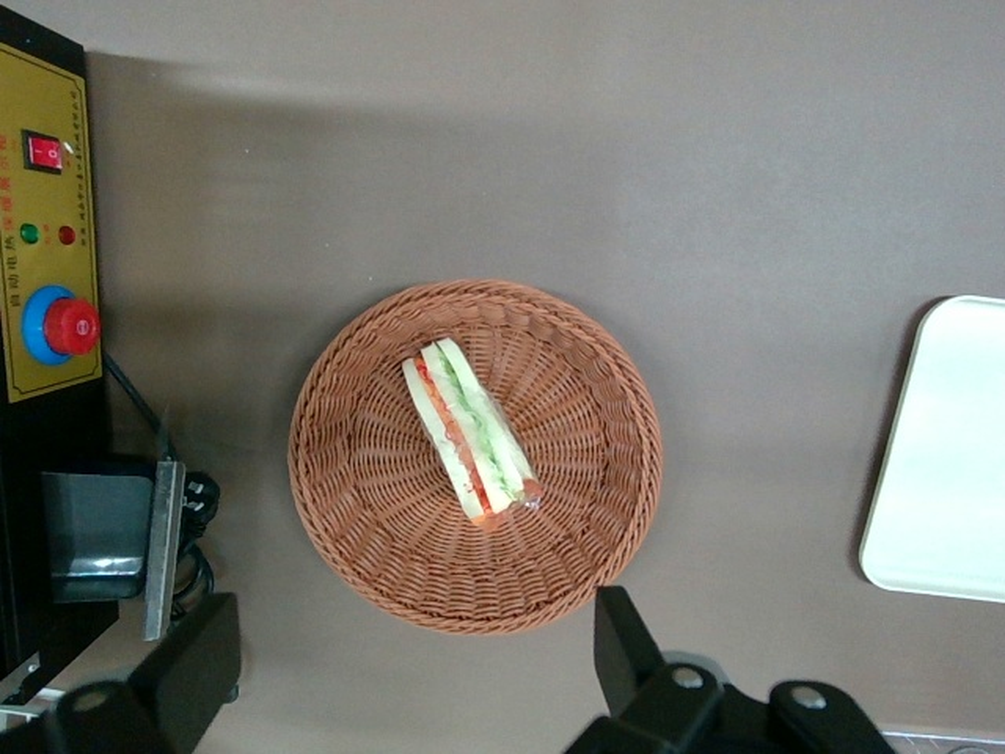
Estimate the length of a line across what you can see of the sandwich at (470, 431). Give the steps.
True size ≈ 5.2 cm
Edges: (436, 449), (502, 416)
Apparent size = sqrt((502 - 436)^2 + (449 - 416)^2) = 74 px
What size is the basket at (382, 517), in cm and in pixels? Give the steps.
True size ≈ 29.0 cm
Edges: (289, 457), (661, 457)
Apparent size = 661 - 289 = 372 px
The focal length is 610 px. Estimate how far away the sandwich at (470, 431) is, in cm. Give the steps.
Depth = focal length * true size / apparent size = 610 * 5.2 / 74 = 42.9 cm
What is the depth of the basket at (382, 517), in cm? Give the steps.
Depth = focal length * true size / apparent size = 610 * 29.0 / 372 = 47.6 cm
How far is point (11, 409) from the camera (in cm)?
40.1
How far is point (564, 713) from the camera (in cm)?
58.2
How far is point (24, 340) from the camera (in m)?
0.41
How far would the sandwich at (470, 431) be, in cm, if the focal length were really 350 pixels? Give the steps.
Depth = focal length * true size / apparent size = 350 * 5.2 / 74 = 24.6 cm
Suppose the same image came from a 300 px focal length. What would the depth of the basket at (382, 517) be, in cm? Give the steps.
Depth = focal length * true size / apparent size = 300 * 29.0 / 372 = 23.4 cm
